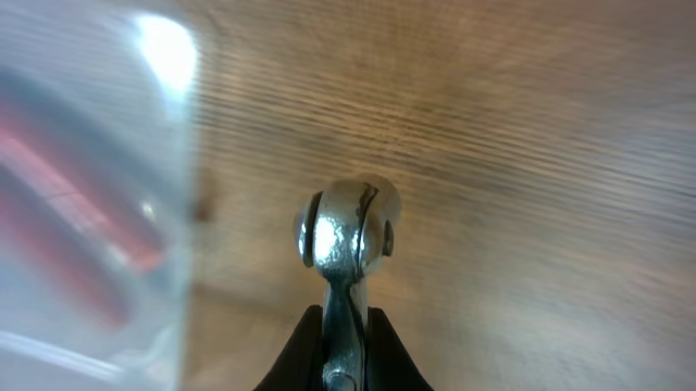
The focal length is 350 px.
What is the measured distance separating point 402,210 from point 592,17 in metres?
0.07

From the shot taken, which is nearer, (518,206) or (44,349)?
(518,206)

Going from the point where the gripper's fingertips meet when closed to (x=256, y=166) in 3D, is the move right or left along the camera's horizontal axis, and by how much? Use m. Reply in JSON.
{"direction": "left", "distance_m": 0.030}

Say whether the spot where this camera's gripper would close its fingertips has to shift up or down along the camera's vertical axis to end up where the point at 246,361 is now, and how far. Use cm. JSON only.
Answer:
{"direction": "down", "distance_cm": 3.7}

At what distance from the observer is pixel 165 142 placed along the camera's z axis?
0.403 feet

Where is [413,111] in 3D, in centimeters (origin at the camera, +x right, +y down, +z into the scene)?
(2.1, -2.5, 10.6)

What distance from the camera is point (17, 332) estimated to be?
169 millimetres

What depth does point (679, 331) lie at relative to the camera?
11.4 cm

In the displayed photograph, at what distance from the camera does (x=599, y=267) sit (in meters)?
0.11

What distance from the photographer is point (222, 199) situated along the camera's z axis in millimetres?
126

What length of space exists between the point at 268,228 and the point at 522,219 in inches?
3.36

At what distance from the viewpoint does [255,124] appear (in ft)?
0.38

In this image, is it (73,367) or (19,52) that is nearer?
(19,52)

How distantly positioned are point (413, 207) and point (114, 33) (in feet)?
0.37

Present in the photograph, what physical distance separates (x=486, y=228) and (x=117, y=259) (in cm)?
14.3

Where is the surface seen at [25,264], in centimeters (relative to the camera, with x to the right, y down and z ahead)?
(-14.1, 3.1, 15.4)

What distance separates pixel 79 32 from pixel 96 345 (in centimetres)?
13.6

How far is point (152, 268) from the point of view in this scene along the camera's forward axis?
14.2 cm

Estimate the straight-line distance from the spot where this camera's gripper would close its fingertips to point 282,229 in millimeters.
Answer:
44

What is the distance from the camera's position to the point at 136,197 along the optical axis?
132 millimetres

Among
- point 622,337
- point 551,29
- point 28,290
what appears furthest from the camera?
point 28,290

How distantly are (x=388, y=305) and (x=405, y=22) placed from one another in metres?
0.09

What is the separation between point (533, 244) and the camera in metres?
0.11

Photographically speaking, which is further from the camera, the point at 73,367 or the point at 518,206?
the point at 73,367

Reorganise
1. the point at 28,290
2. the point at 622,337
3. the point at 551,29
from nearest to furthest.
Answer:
the point at 551,29 < the point at 622,337 < the point at 28,290

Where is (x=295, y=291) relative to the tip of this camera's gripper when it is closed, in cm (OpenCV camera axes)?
(-1.9, 0.2, 3.9)

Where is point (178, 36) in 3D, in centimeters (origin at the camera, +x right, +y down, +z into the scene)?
(-5.2, -5.0, 11.0)
